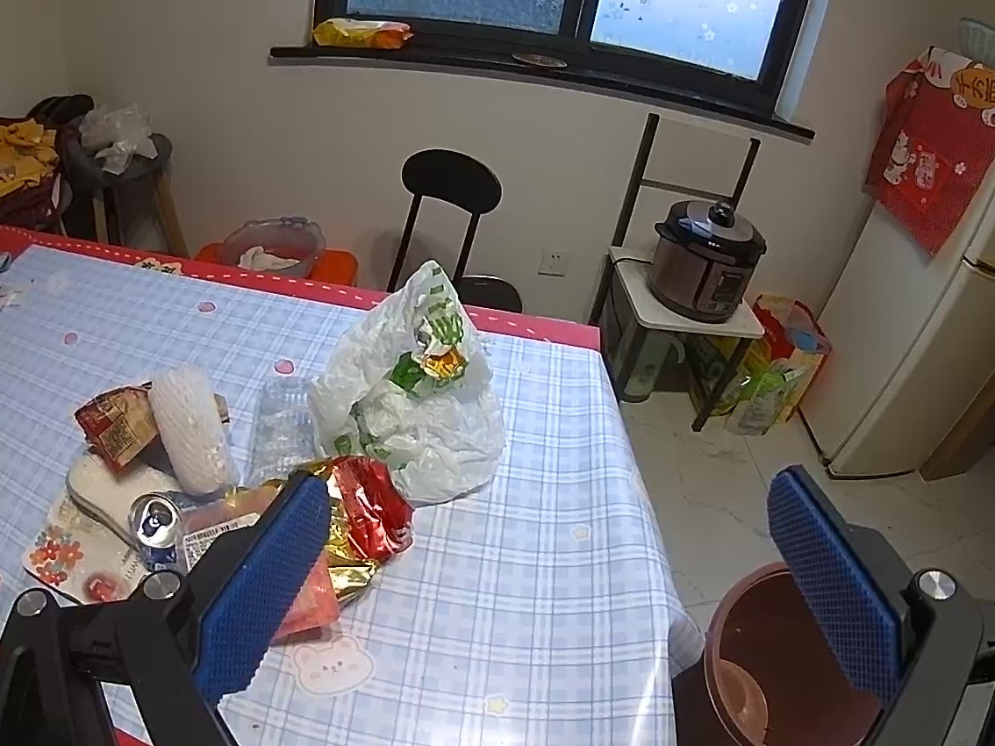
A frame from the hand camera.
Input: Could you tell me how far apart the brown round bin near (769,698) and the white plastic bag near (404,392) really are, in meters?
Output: 0.677 m
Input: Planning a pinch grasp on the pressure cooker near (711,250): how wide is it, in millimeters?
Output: 262 mm
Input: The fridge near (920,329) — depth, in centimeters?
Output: 126.7 cm
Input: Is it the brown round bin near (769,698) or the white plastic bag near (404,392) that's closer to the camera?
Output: The white plastic bag
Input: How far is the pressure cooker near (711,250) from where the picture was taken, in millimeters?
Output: 1276 mm
